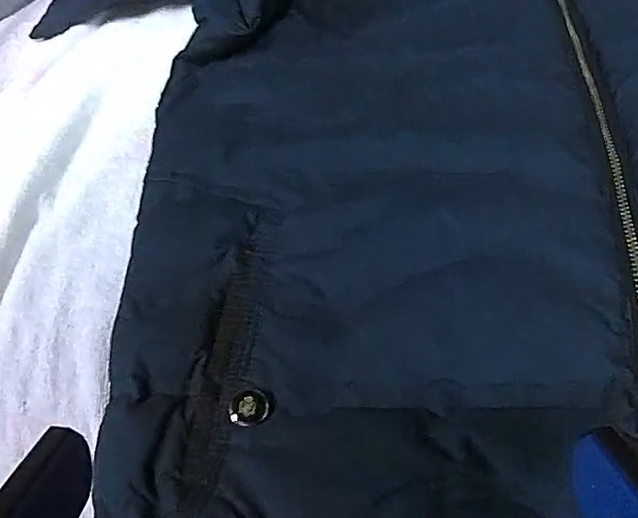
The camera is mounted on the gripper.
i need the depth for point (245,498)
No need to be exact. Say it as you would aloud.
One hundred eighty-two millimetres

Does the camera see point (145,199) at a greater distance than point (468,270)?
Yes

State how much farther from the camera point (466,66) is than the zip at (624,210). No need to be exact. Say it as you would aloud.
Sixty-four millimetres

hey which is further back, point (256,68) or point (432,516)
Point (256,68)

Estimate depth: point (595,4). No need to be exact. Say it as you would aloud.
Two hundred seventy-seven millimetres

Can you estimate how far the zip at (624,210) is from point (432,516)? No need to be exact. Say it as you would aloud.
One hundred forty-five millimetres

So how far is point (466,66) from point (245,498)? No need to be exact. Say it as you would aloud.
Two hundred twenty-nine millimetres

